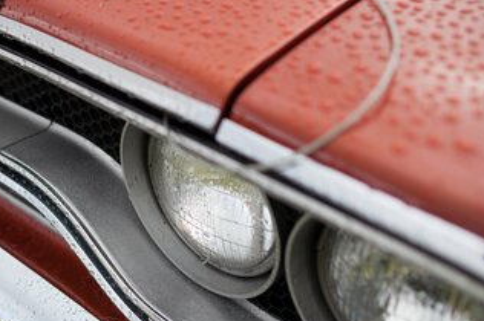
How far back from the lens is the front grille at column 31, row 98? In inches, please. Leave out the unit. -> 31.7
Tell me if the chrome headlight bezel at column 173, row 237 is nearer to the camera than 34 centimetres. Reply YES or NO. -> NO
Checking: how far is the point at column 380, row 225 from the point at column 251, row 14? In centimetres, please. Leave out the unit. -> 17.7
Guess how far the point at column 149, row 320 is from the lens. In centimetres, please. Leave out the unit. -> 66.0
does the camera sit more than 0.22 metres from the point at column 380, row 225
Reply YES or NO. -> YES
